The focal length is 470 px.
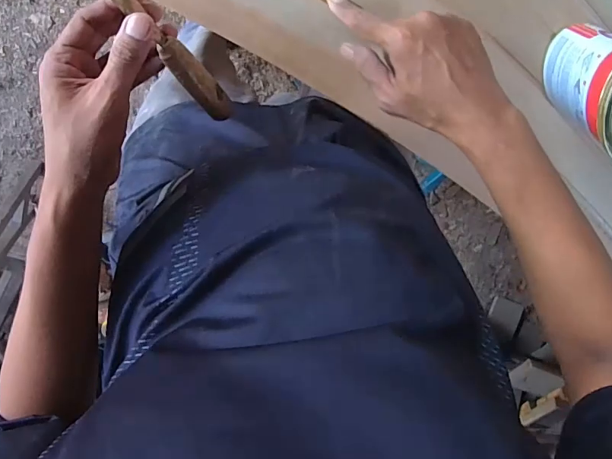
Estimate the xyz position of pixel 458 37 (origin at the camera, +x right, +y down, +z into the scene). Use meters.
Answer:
(0.121, -0.145, 0.325)

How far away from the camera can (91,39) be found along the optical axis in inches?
11.23

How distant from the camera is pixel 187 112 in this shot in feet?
1.428

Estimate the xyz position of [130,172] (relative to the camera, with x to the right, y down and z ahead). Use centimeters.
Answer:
(-16.8, -5.5, 42.7)

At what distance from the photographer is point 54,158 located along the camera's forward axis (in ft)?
0.905

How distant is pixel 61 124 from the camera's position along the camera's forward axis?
0.268m

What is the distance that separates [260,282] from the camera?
0.289 metres

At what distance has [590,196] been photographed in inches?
20.29

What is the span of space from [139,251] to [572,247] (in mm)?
338

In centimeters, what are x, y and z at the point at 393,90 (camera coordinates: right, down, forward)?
(7.2, -10.9, 35.8)

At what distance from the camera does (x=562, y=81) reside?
1.268 ft

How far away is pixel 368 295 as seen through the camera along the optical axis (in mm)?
277

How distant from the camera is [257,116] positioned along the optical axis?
453 millimetres
